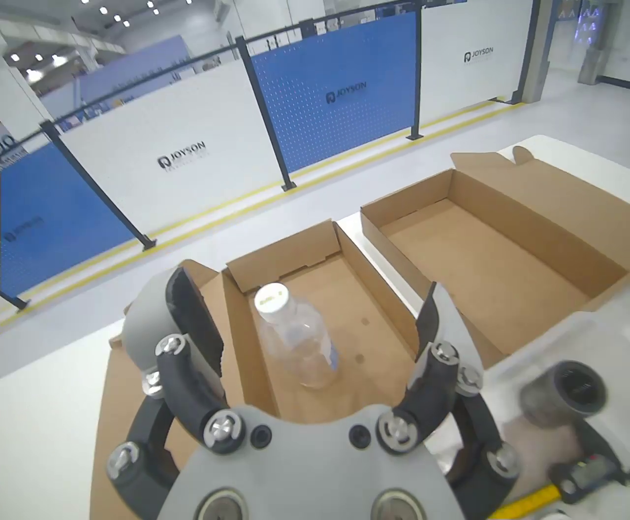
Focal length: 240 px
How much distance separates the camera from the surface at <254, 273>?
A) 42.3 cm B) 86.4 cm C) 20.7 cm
A

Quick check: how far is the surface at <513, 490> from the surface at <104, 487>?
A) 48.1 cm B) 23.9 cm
A

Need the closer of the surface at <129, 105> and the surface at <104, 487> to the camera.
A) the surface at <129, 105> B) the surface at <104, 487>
B

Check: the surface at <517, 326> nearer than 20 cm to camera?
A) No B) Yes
A

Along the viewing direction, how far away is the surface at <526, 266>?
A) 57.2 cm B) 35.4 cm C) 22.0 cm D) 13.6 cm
B

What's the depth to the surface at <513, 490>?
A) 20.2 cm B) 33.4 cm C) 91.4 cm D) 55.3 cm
A

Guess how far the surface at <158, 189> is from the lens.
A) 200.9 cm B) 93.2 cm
A

